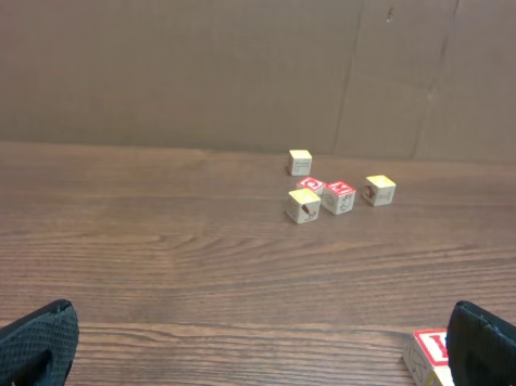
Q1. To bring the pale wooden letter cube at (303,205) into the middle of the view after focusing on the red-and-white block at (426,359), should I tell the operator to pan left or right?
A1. left

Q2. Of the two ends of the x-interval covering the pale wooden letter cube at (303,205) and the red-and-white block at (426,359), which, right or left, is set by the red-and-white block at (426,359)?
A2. right

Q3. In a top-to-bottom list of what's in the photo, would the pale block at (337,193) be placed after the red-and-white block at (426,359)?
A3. no

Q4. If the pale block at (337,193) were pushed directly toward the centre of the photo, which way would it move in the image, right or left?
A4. left

